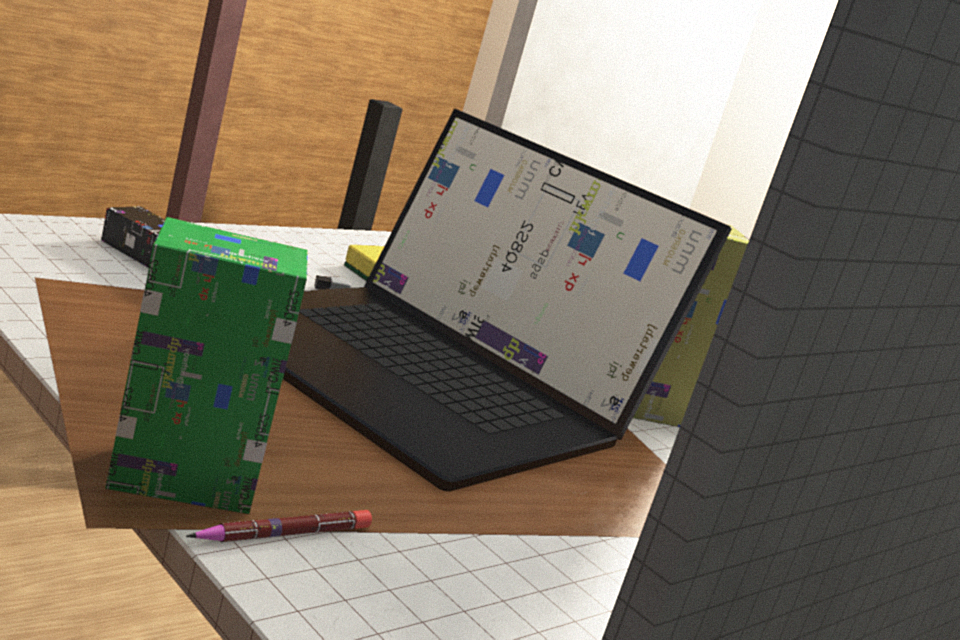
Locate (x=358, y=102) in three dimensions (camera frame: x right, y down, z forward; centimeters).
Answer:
(-46.3, -83.0, 436.5)

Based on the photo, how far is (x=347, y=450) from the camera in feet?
2.95

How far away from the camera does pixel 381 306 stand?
3.951 feet

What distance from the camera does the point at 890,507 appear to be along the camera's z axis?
544 millimetres

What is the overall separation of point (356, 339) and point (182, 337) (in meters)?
0.38

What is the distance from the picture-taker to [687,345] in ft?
3.68

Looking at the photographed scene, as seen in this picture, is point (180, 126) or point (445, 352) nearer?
point (445, 352)

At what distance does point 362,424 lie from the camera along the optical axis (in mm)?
929

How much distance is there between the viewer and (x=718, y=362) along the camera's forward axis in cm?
41.4

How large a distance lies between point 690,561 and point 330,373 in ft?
2.00

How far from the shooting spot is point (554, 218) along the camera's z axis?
114.1cm

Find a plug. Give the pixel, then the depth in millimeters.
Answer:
(330, 283), 1234 millimeters

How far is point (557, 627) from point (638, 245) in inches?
17.47

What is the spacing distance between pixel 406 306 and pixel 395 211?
355.3 centimetres

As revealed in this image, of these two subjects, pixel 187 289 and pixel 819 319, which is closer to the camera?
pixel 819 319

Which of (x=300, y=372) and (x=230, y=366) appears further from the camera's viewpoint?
(x=300, y=372)

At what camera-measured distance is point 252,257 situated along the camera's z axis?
2.378 ft

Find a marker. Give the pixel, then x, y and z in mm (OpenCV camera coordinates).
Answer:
(285,526), at (-128, 136, 751)

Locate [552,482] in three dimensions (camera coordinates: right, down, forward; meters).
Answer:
(0.060, 0.135, 0.950)
